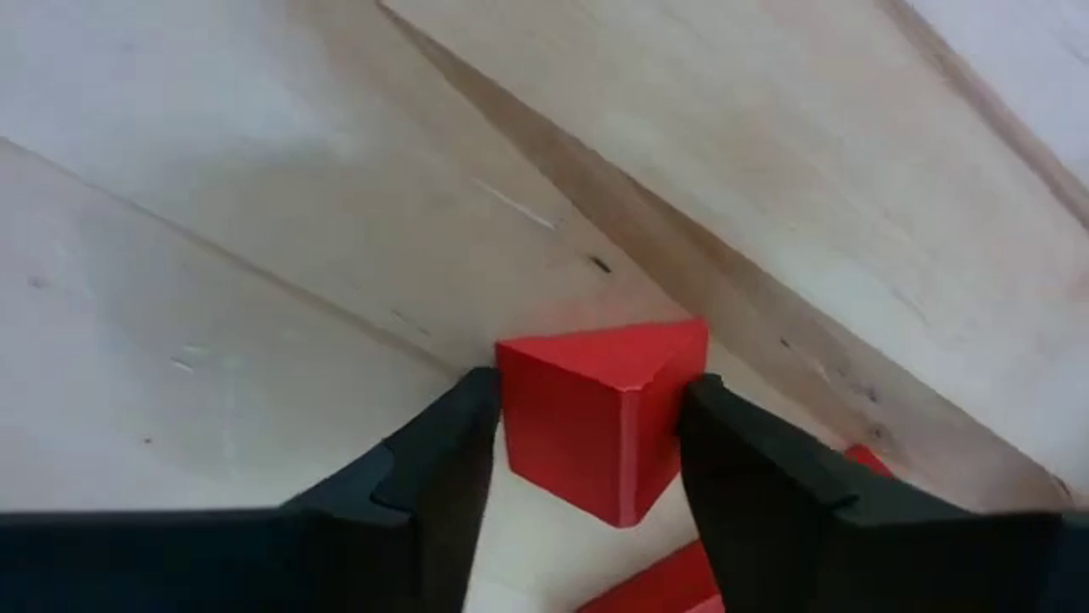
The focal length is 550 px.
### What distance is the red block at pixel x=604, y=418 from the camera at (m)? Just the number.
0.087

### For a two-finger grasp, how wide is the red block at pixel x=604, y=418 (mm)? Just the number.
31

